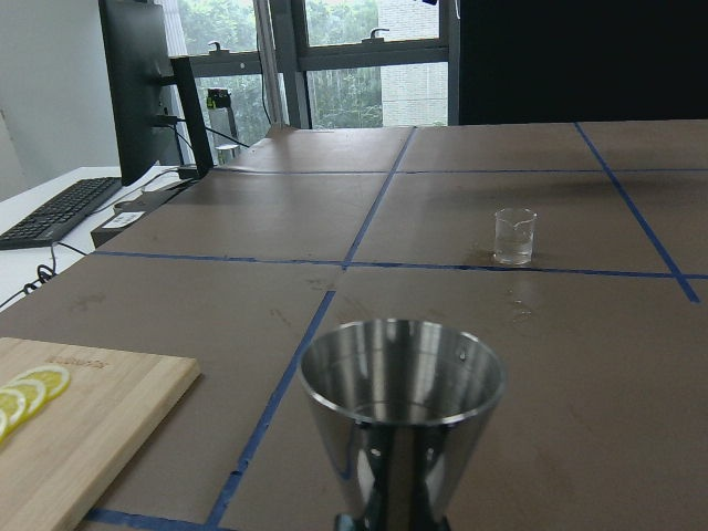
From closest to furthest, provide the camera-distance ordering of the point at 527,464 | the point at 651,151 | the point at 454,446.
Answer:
the point at 454,446
the point at 527,464
the point at 651,151

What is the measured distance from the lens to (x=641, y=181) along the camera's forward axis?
874mm

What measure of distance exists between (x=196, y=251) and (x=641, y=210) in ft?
2.176

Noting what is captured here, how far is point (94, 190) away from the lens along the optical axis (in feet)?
4.425

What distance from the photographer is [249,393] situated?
1.536 ft

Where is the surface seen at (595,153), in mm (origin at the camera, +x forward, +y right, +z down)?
(1036, 486, -232)

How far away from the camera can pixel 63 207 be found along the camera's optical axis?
4.089 feet

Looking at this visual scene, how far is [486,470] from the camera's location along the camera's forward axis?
373 mm

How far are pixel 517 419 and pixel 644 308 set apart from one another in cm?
22.9

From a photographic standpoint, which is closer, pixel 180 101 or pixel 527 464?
pixel 527 464

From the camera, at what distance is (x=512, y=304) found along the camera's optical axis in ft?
1.860

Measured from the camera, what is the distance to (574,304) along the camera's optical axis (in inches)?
21.95

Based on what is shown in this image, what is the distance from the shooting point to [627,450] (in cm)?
37.9

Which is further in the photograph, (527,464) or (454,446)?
(527,464)

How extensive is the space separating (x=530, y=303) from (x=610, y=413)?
172mm

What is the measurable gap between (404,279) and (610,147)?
0.688m

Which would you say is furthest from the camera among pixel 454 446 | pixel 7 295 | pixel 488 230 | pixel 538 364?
pixel 7 295

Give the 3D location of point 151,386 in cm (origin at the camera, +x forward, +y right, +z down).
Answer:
(45.9, -18.2, 10.5)

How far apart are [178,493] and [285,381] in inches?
5.42

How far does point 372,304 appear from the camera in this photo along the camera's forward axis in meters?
0.589

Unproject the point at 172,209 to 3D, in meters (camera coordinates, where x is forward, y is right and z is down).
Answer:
(0.929, -0.330, -0.106)

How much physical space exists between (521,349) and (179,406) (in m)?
0.322

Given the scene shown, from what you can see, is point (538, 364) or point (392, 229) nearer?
point (538, 364)
